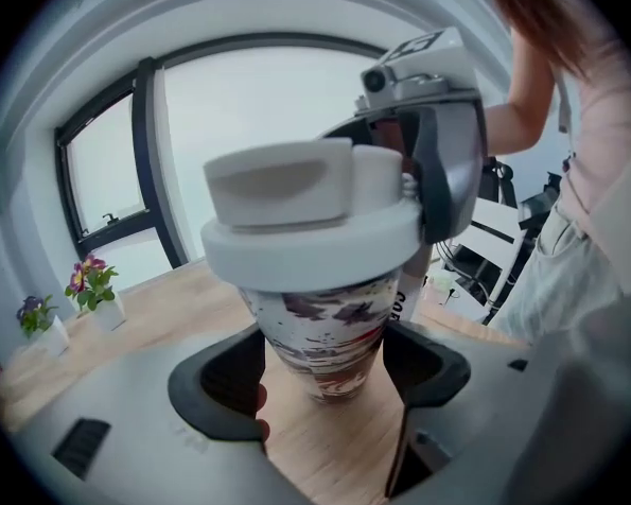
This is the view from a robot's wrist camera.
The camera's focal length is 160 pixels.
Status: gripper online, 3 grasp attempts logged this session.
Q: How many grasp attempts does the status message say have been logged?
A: The status message says 3 grasp attempts have been logged.
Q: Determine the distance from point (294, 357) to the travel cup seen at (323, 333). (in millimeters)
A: 35 mm
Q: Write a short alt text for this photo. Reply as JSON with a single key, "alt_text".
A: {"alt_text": "A gripper's jaws around a patterned cup on a wooden table, with potted flowers and a person nearby"}
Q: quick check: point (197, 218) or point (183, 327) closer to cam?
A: point (183, 327)
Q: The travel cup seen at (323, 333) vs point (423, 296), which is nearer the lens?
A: the travel cup seen at (323, 333)
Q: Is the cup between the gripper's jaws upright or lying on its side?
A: The cup is standing upright.
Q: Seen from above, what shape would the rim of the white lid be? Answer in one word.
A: Round
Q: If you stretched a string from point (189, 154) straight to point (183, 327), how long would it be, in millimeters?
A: 890 mm
